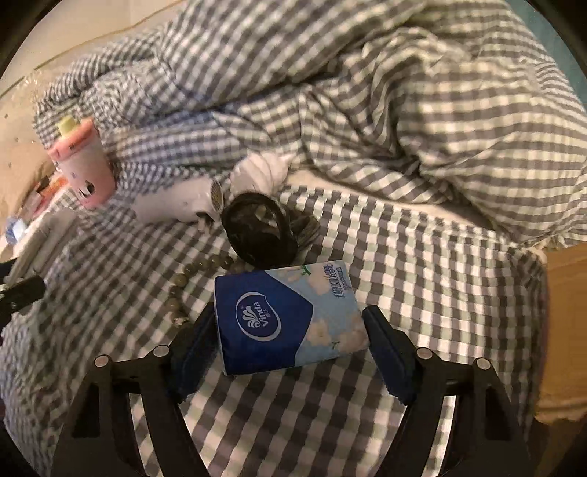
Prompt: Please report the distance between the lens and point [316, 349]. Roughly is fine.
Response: around 4 in

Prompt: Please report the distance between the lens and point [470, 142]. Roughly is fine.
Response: around 5 in

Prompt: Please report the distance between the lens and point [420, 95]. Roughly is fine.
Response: around 5 in

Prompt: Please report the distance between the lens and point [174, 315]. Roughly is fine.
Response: around 6 in

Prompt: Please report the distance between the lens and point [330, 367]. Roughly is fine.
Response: around 5 in

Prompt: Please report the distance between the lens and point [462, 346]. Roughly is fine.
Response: around 5 in

